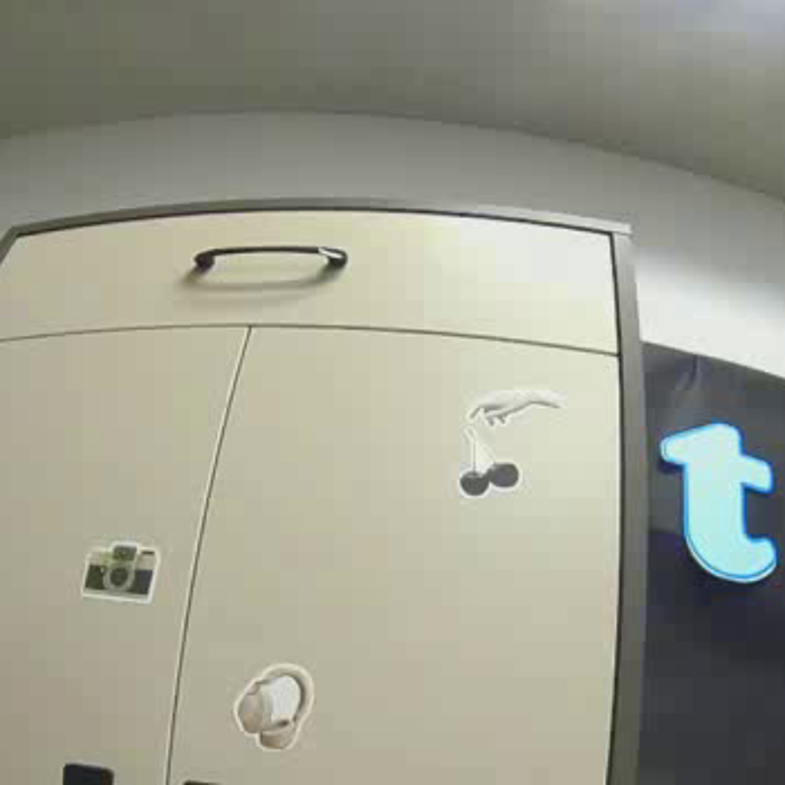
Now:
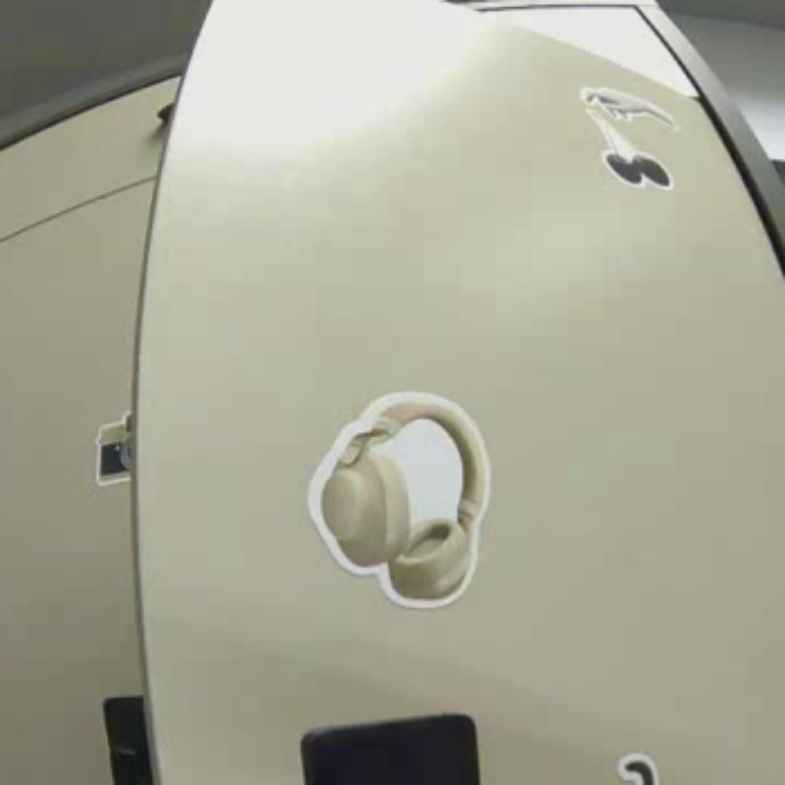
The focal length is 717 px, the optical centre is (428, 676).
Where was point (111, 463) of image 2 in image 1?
[95, 580]
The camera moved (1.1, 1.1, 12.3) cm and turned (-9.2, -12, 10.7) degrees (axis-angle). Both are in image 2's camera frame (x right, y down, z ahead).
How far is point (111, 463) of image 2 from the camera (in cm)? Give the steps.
Same point in image 1: (95, 580)
Lens distortion: too large to triangulate
Depth ≈ 28.5 cm
